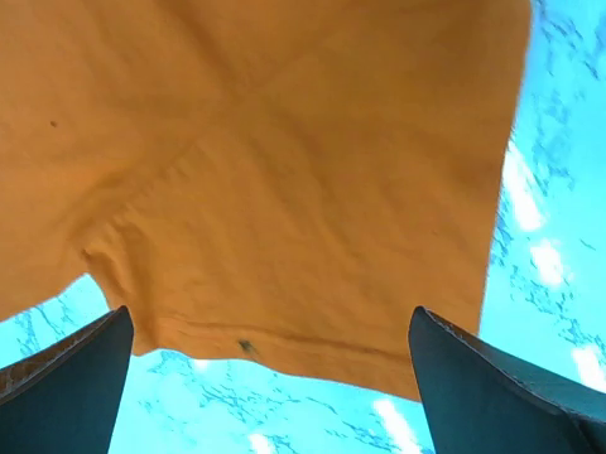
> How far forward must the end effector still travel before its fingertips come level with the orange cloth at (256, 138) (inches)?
3.2 inches
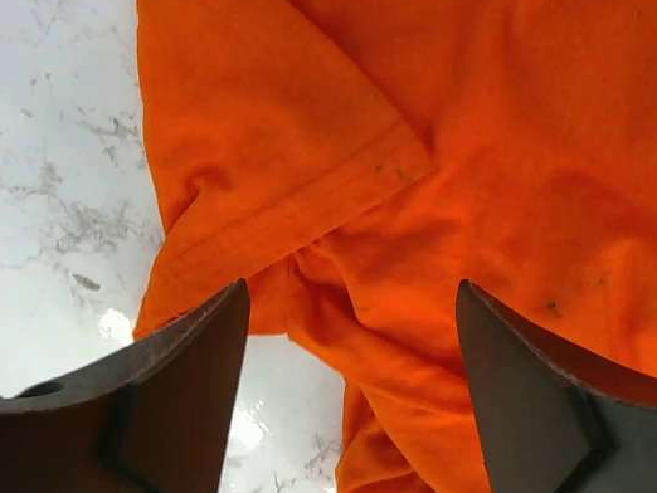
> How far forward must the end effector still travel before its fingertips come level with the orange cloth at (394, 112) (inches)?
2.3 inches
